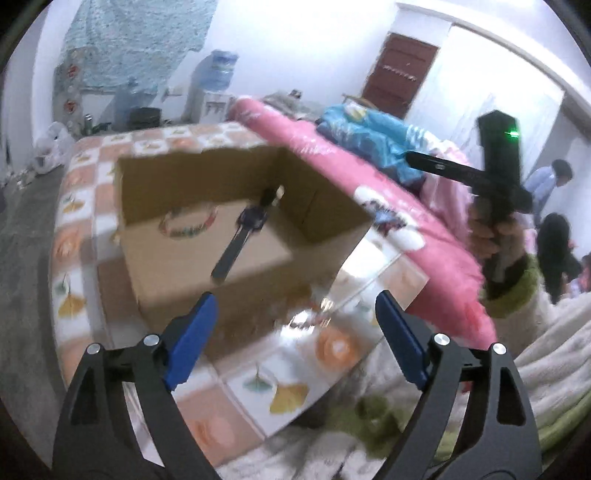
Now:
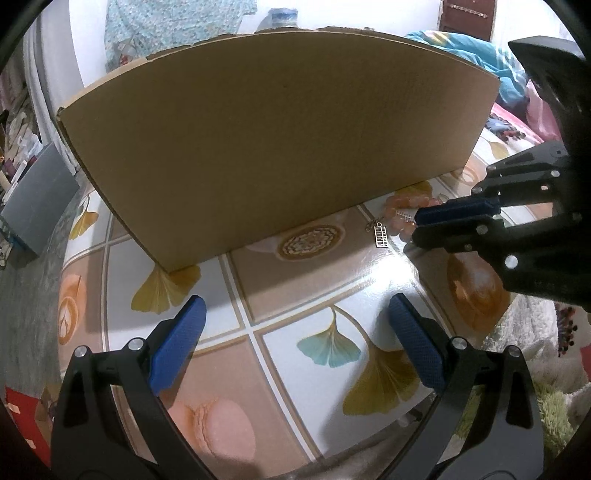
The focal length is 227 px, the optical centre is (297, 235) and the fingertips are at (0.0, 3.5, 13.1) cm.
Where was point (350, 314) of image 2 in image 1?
[266, 369]
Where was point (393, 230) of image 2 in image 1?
[285, 323]
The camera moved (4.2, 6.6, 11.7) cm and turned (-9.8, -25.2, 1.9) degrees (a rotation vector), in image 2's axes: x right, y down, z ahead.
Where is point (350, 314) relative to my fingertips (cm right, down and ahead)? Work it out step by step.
Same point in image 1: (266, 369)
Lens distortion: too large to triangulate
Depth ~ 11.4 cm
Right of the camera ~ 2.9 cm
Down from the camera ~ 4.3 cm
From the fingertips = (right, down, depth) - fingertips = (2.9, 4.3, 11.4) - (0.0, 3.5, 13.1) = (2.9, 0.8, -1.7) cm
Is that point where the fingertips would close? maybe
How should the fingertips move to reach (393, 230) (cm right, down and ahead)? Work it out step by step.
Same point in image 1: (285, 323)
Lens distortion: too large to triangulate
Depth ~ 14.6 cm
Right of the camera ~ 6.6 cm
Down from the camera ~ -0.3 cm
From the fingertips = (right, down, depth) - fingertips = (6.6, -0.3, 14.6) - (0.0, 3.5, 13.1) = (6.6, -3.8, 1.5) cm
Is that point where the fingertips would close? no
